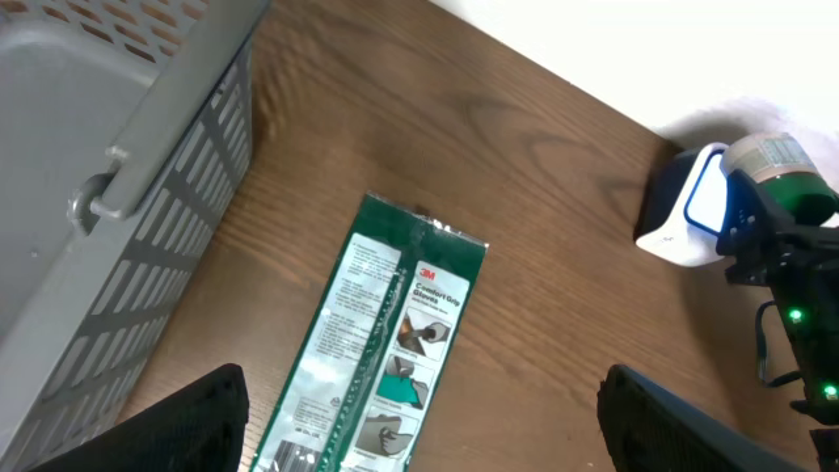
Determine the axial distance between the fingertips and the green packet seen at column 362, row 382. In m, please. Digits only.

0.225

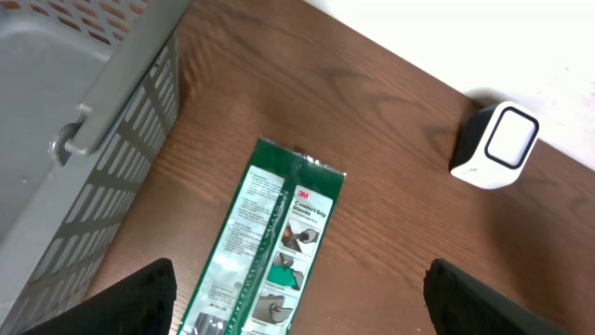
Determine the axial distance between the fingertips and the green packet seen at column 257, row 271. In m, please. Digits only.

0.225

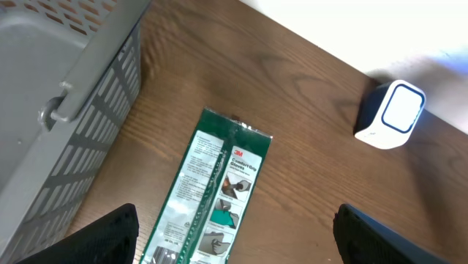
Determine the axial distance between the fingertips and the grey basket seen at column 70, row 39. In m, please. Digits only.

0.326

